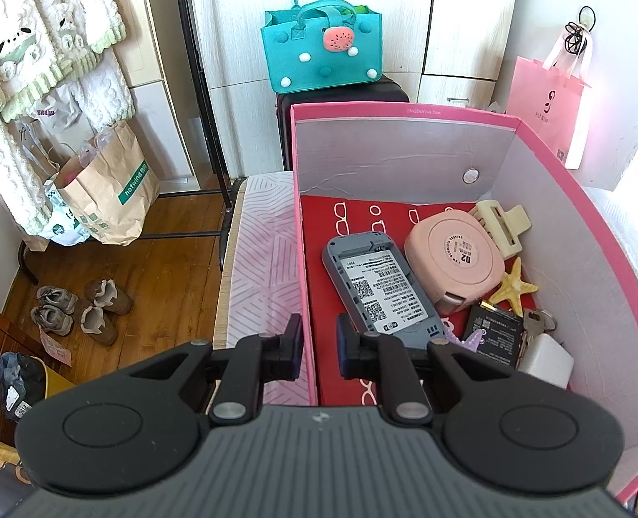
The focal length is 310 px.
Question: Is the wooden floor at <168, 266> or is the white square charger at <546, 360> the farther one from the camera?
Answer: wooden floor

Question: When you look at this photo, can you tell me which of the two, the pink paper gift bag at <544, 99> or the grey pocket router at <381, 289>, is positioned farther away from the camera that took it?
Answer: pink paper gift bag

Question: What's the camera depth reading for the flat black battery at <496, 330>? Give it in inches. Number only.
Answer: 8

